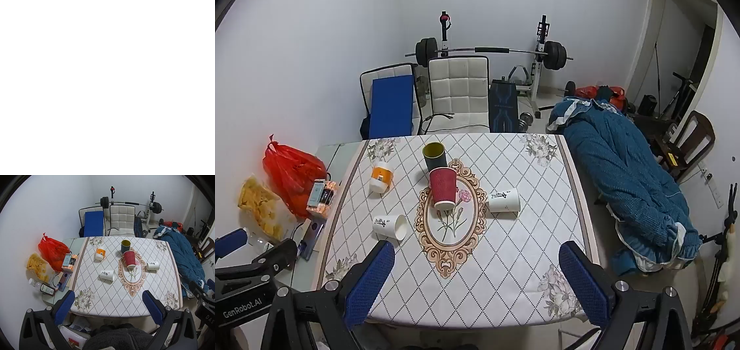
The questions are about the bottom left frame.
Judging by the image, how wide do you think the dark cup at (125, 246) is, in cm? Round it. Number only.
7
